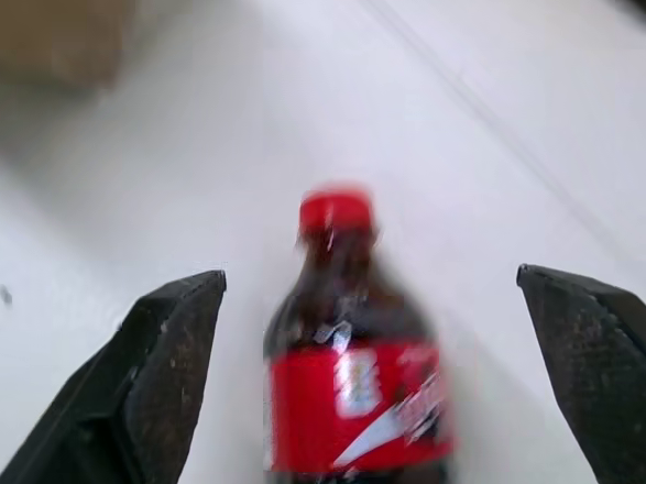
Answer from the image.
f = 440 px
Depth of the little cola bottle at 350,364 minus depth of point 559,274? The little cola bottle at 350,364 is farther by 3.0 cm.
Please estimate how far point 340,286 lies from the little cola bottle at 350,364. I get 2.6 cm.
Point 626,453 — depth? It's 6.6 cm away.
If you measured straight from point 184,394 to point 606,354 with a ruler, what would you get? Roughly 7.2 cm in a straight line.
